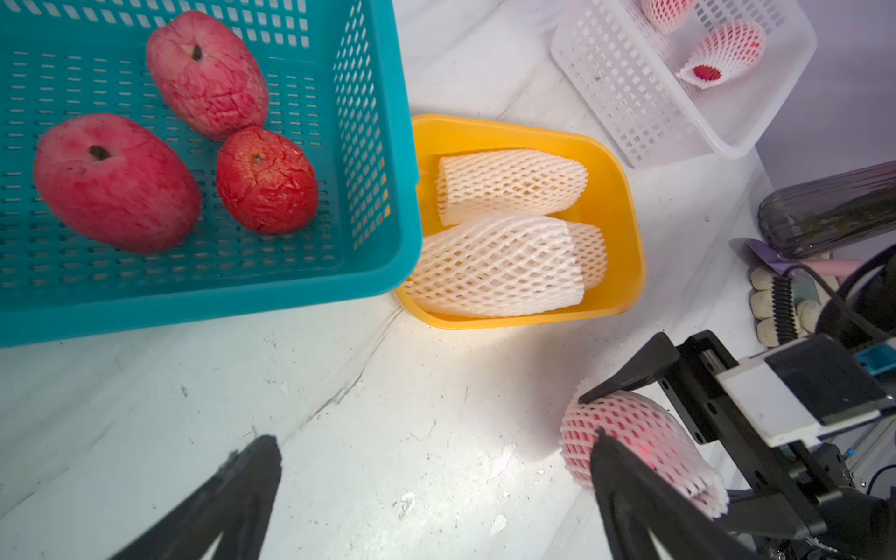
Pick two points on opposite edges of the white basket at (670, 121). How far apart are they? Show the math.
Actual size ≈ 25.8 cm
Edges: (573, 83), (794, 83)
Size in the image = 794 − 573 = 221 px
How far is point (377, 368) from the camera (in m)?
0.265
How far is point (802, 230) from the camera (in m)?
0.455
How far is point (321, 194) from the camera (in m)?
0.280
